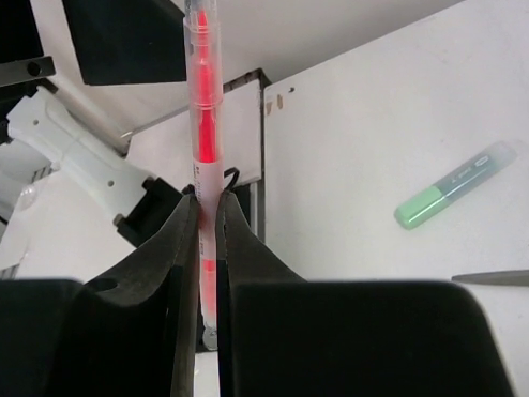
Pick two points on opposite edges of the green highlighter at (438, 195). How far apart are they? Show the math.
Real span: about 12.0 cm
Endpoints: (399, 222), (512, 147)
Span in pixels = sqrt((512 - 399)^2 + (222 - 147)^2) = 136 px
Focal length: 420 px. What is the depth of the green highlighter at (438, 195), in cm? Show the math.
Distance = focal length * real span / span in pixels = 420 * 12.0 / 136 = 37.1 cm
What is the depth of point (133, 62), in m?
0.166
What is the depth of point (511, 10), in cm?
47.5
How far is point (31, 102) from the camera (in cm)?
47.7
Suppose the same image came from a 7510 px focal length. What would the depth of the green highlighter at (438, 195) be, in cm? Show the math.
Distance = focal length * real span / span in pixels = 7510 * 12.0 / 136 = 662.6 cm
